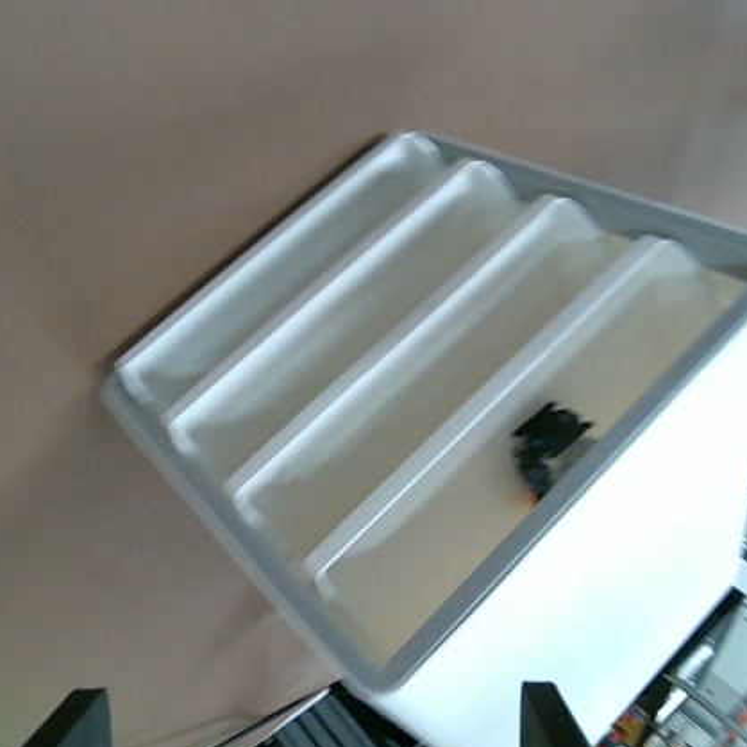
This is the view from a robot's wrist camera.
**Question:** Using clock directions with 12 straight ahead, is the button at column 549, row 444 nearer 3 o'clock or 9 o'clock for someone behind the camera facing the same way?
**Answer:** 3 o'clock.

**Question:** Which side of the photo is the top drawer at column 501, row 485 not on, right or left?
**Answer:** Left.

